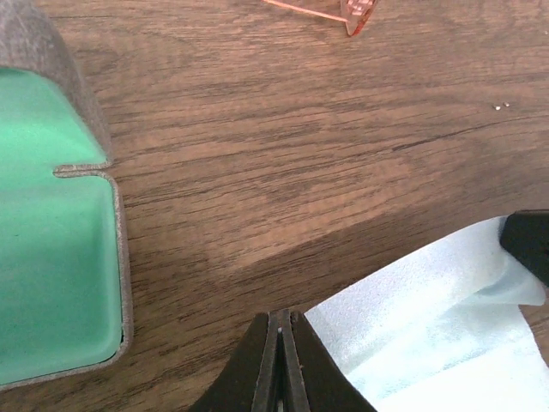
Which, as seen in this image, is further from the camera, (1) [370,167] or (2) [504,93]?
(2) [504,93]

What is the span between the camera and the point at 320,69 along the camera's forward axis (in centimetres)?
17.8

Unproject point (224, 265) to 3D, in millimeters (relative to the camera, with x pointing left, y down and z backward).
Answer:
(22, 23, -137)

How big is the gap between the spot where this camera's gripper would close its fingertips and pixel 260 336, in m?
0.020

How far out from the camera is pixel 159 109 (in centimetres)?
15.1

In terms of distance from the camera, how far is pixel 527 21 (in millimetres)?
231

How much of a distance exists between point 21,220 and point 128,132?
5.3 cm

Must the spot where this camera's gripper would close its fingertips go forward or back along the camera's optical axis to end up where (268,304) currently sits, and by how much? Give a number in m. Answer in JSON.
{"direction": "forward", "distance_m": 0.041}

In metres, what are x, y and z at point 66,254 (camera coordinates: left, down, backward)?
(0.078, 0.017, -0.123)

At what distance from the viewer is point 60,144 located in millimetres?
109

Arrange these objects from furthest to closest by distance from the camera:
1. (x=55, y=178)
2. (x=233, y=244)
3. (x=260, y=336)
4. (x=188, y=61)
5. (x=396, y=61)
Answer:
(x=396, y=61)
(x=188, y=61)
(x=233, y=244)
(x=55, y=178)
(x=260, y=336)

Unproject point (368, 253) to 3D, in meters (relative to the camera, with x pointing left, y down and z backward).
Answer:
(-0.041, 0.020, -0.152)

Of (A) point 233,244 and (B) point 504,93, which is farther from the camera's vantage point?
(B) point 504,93

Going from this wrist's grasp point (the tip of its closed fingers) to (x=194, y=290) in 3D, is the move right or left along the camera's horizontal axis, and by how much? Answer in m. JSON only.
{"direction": "left", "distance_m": 0.033}

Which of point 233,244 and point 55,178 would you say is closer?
point 55,178

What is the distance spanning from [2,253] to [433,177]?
19.0 centimetres

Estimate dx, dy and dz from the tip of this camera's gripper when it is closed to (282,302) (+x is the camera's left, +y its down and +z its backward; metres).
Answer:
(-0.001, 0.004, -0.042)

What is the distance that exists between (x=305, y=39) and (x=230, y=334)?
154 millimetres

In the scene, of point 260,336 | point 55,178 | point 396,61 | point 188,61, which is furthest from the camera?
point 396,61

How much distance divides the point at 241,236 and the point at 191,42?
0.331 ft

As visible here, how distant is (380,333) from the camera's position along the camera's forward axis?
12.7 cm

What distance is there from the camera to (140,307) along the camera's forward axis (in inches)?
4.93

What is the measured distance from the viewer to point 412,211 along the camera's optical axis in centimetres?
16.4

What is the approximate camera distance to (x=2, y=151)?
0.348 feet

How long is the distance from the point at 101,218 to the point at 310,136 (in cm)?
9.8

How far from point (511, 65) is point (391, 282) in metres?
0.183

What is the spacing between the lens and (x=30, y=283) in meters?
0.118
